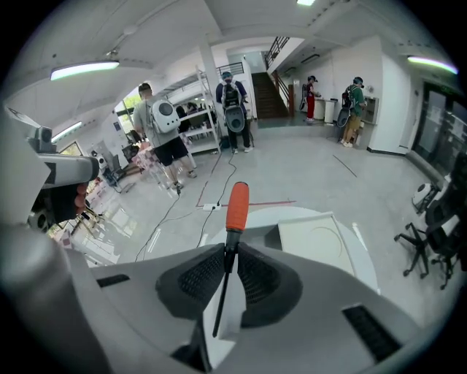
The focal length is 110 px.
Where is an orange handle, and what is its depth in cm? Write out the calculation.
Position in the image: (236, 208)
Endpoints: (234, 230), (242, 182)
Apparent size = sqrt((242 - 234)**2 + (230 - 182)**2) = 49 px
Physical size ~ 5.3 cm
Depth = focal length * physical size / apparent size = 110 * 5.3 / 49 = 11.9 cm
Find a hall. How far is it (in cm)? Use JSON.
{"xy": [273, 172], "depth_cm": 155.1}
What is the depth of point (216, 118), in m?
2.334
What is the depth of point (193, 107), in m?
3.170
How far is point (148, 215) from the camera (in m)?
1.394
